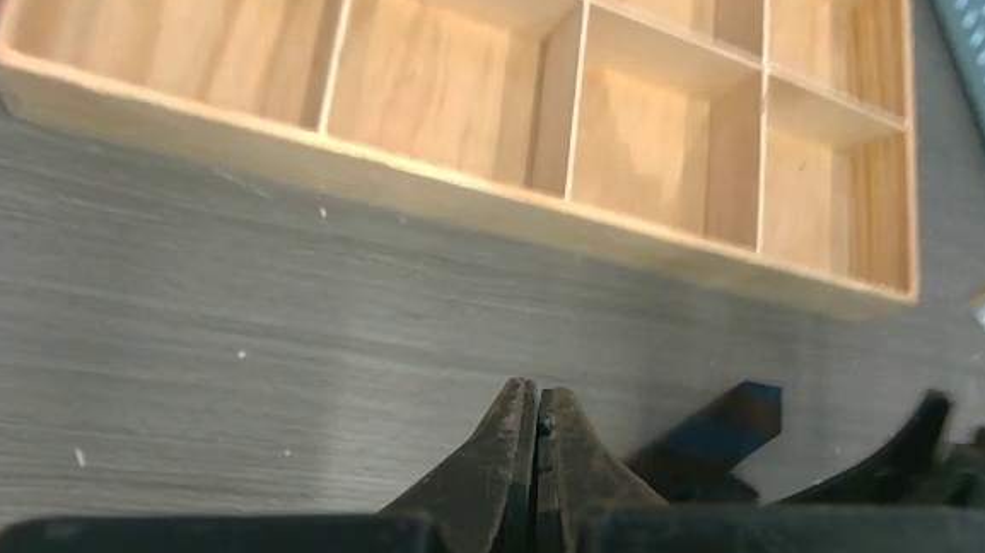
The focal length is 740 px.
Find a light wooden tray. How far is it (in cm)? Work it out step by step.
Position in the image: (639, 115)
Edge pixels: (11, 107), (912, 107)
Size in the image = 912 - 11 = 901 px
Actual size ~ 45.8 cm
Depth = focal length * actual size / size in the image = 740 * 45.8 / 901 = 37.6 cm
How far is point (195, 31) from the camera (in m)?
0.322
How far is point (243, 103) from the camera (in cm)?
32.5
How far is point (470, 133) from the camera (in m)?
0.368
